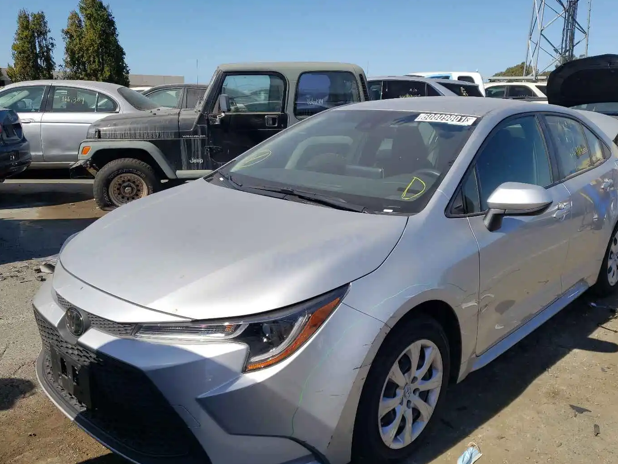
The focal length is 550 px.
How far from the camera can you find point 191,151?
6.87 metres

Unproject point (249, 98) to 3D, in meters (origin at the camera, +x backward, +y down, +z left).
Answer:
(-6.82, -1.65, 0.73)

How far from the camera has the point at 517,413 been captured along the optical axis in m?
2.95

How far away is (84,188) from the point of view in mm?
9318

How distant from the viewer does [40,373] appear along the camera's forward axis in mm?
2574

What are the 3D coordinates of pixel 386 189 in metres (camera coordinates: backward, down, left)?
(-2.84, -0.22, -0.40)

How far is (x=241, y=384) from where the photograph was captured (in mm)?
1916

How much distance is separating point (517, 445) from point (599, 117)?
3990mm

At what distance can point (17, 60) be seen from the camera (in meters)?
31.7

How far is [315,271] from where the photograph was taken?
2.12 metres

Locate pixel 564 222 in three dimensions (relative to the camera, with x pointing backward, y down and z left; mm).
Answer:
(-3425, -63, -1607)

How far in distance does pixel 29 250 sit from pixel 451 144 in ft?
15.0

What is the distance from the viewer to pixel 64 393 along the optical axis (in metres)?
2.37

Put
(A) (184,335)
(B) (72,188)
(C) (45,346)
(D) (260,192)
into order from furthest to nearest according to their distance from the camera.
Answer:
(B) (72,188), (D) (260,192), (C) (45,346), (A) (184,335)

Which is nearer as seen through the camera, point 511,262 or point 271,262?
point 271,262

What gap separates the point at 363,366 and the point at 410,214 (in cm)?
79

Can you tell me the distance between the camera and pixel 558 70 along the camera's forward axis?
712 centimetres

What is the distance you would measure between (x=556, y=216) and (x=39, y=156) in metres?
8.25

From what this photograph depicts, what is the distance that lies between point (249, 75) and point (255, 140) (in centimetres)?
79

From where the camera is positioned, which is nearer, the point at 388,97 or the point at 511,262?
the point at 511,262

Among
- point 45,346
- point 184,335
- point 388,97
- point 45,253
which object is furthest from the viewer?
point 388,97

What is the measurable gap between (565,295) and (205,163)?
458 centimetres

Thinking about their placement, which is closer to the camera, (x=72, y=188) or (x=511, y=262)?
(x=511, y=262)
